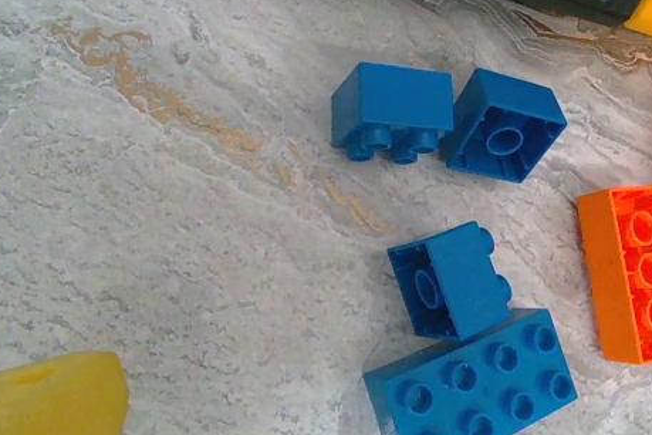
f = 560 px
- If the orange lego at (629, 223) shifted slightly left in the frame, would the horizontal distance between the orange lego at (629, 223) and the blue lego at (385, 108) shrink?
- Yes.
- Pushing the orange lego at (629, 223) rightward: does that bring it nearer the image centre?
- No.
